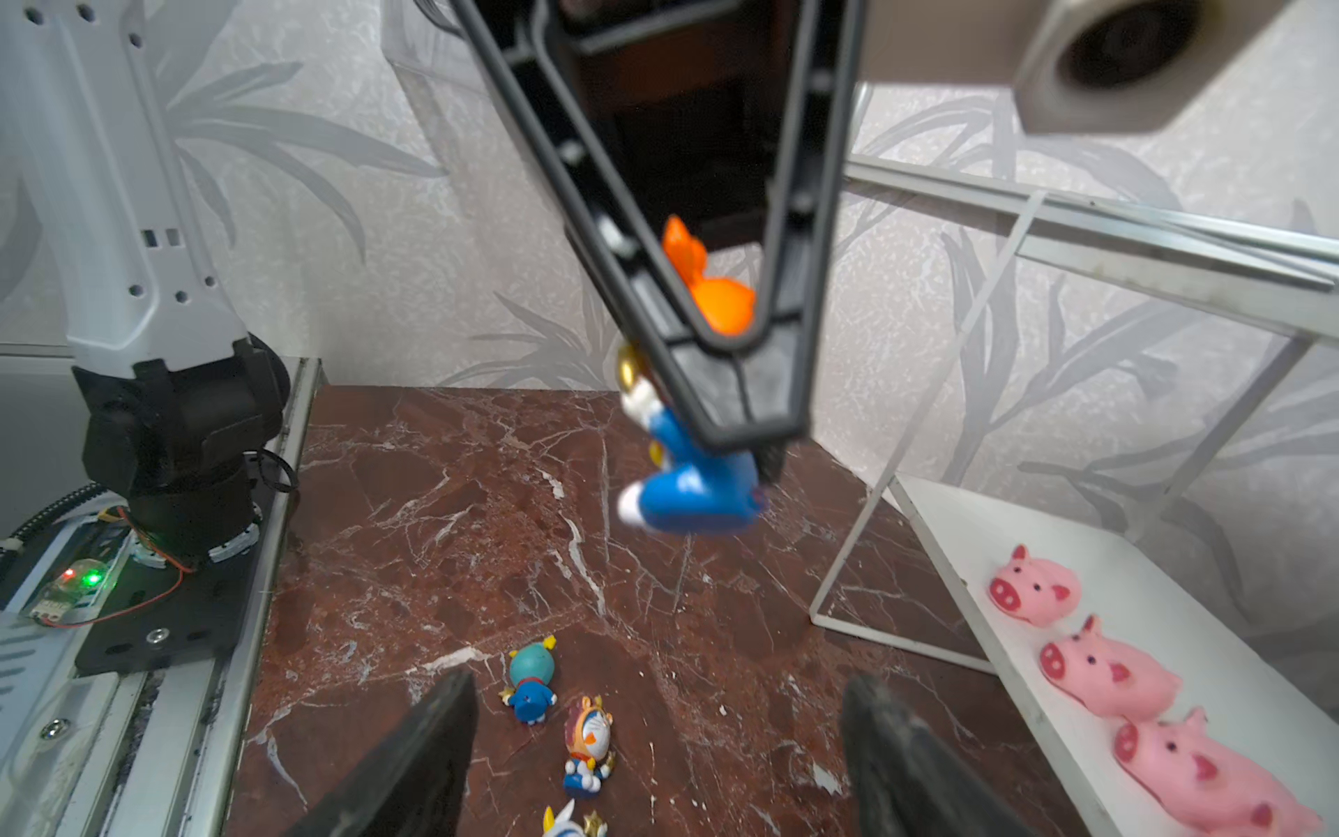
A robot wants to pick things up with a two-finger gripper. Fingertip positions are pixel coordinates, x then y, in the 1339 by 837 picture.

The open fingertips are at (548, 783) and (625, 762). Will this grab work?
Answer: Yes

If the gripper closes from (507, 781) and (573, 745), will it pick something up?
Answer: No

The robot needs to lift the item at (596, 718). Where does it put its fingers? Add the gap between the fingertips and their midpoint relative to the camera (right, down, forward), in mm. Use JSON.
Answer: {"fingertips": [[545, 755], [628, 752]], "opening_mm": 52, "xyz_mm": [-41, 196, 297]}

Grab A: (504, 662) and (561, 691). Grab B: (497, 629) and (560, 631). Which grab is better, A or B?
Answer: A

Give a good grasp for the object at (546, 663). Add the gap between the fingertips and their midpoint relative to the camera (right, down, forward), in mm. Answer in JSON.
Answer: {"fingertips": [[492, 688], [565, 684]], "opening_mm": 49, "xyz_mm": [-84, 170, 325]}

